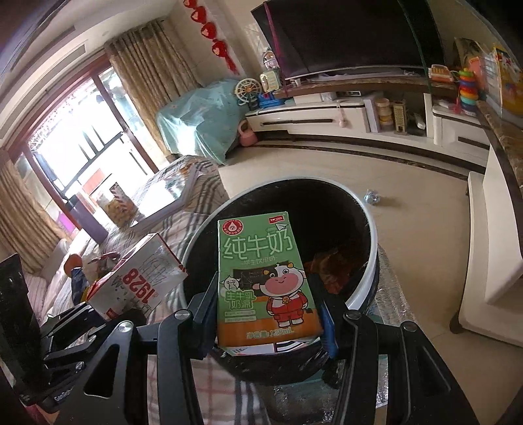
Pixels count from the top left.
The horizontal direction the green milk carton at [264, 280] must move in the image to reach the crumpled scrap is right.
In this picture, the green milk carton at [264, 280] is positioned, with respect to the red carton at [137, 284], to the right.
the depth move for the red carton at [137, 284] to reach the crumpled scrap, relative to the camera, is farther
